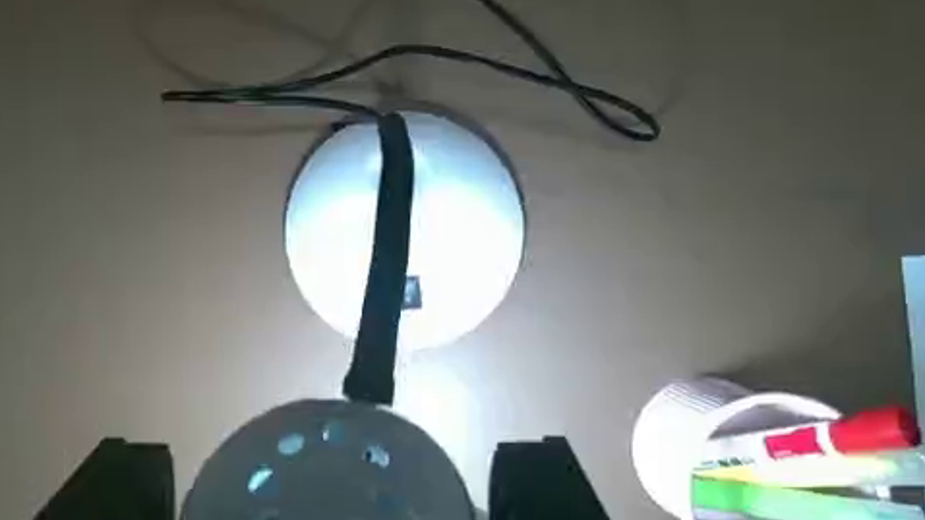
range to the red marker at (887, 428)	29.8 cm.
